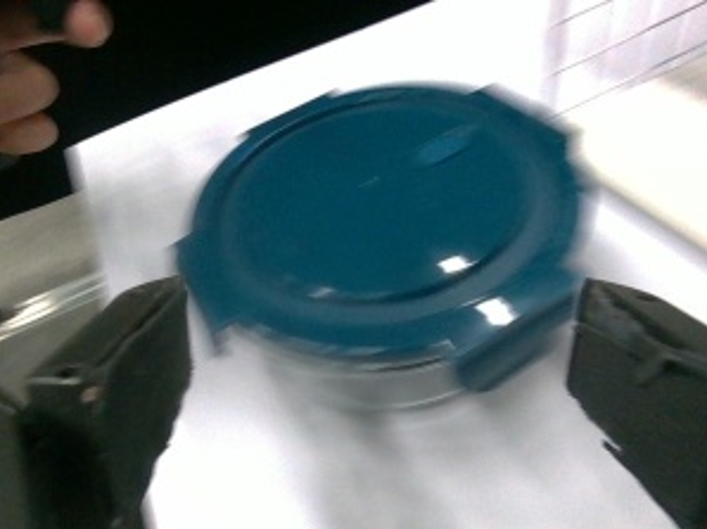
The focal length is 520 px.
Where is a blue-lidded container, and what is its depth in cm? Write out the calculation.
Location: (376, 243)
Endpoints: (179, 246), (570, 246)
Apparent size = 570 − 179 = 391 px
Actual size ≈ 13.2 cm
Distance from the camera = focal length × actual size / apparent size = 520 × 13.2 / 391 = 17.6 cm
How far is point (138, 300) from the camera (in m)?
0.086
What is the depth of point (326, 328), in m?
0.153
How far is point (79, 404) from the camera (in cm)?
6.3
